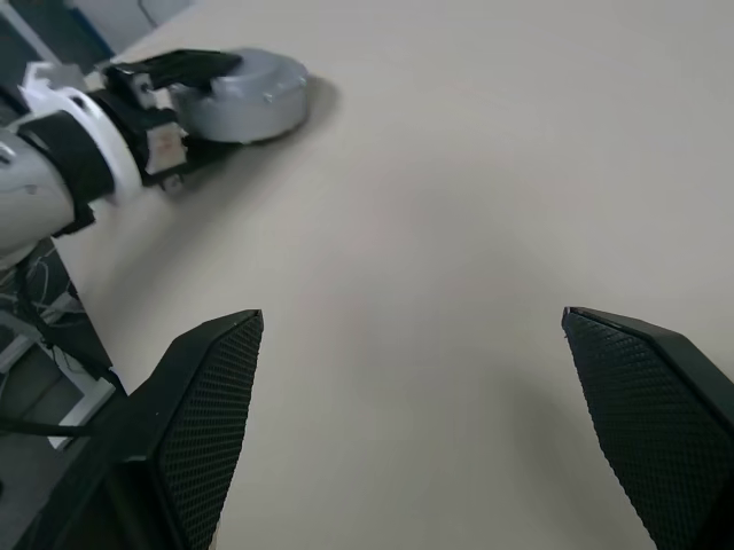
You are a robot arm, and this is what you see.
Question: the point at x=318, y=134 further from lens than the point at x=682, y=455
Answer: Yep.

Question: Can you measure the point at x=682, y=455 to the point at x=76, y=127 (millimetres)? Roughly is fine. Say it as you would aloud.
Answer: Two hundred sixty-four millimetres.

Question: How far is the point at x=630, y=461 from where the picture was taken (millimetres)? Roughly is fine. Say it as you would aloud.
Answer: Seventy-six millimetres.

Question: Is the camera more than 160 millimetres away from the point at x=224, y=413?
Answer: Nope.

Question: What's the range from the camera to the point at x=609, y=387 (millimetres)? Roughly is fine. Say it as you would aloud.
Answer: Eighty-three millimetres.

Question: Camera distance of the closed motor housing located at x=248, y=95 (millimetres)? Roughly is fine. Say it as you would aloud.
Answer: Two hundred fifty-nine millimetres.

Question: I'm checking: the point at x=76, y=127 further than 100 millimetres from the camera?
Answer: Yep.

